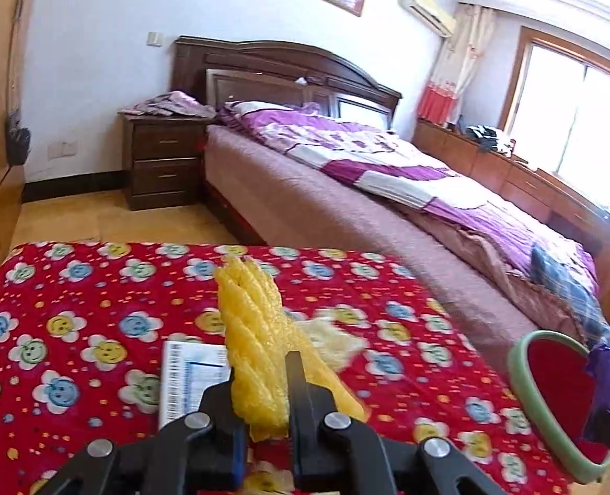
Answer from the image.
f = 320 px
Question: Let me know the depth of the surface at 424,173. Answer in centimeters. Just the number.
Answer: 166.1

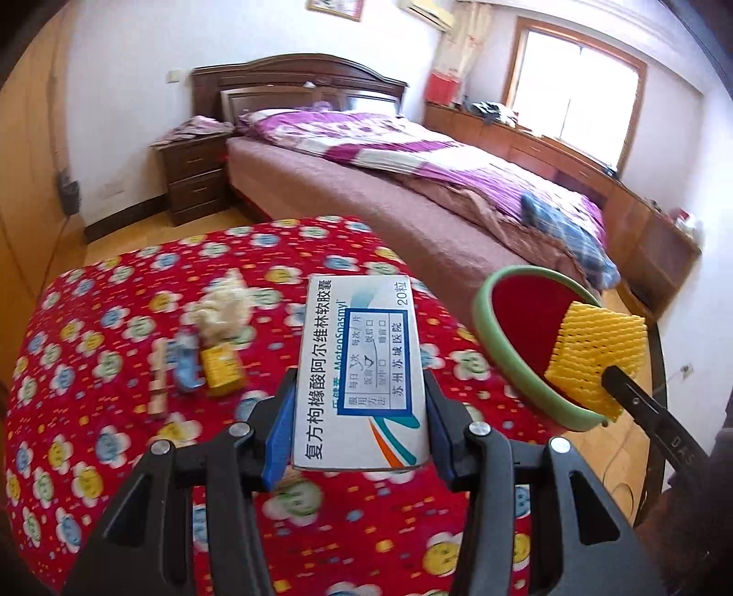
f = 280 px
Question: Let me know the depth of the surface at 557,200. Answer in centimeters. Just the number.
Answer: 117.0

